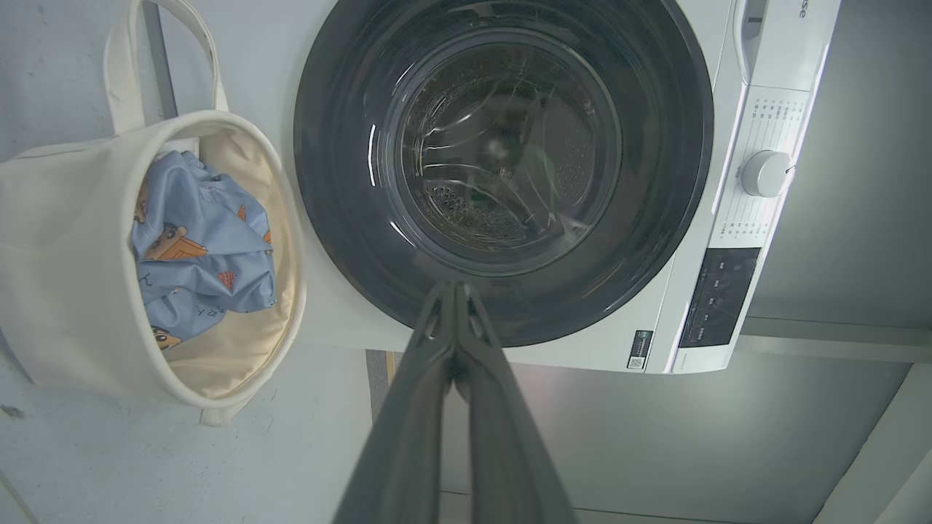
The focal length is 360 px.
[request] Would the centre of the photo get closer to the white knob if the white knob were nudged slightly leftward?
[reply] yes
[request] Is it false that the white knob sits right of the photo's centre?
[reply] no
